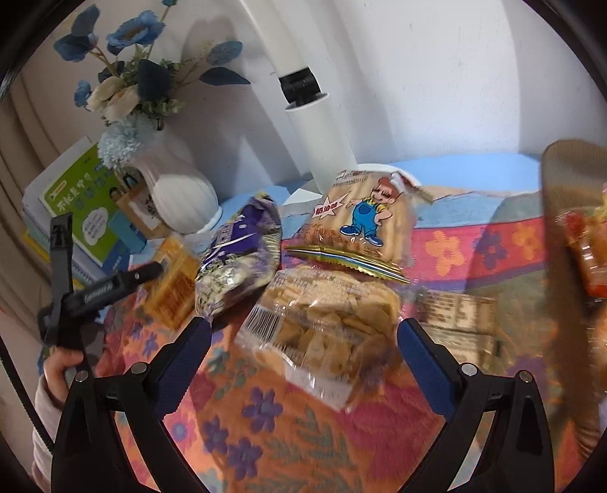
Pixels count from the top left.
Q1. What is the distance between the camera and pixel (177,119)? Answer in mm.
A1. That's 274mm.

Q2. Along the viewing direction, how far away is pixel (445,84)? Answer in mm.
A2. 170mm.

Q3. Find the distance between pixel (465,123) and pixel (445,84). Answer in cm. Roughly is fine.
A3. Approximately 5cm.

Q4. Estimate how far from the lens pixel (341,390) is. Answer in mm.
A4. I'd estimate 99mm.

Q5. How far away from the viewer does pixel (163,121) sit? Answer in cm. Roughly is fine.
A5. It's about 23cm away.

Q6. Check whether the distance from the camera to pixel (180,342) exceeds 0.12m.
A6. No.

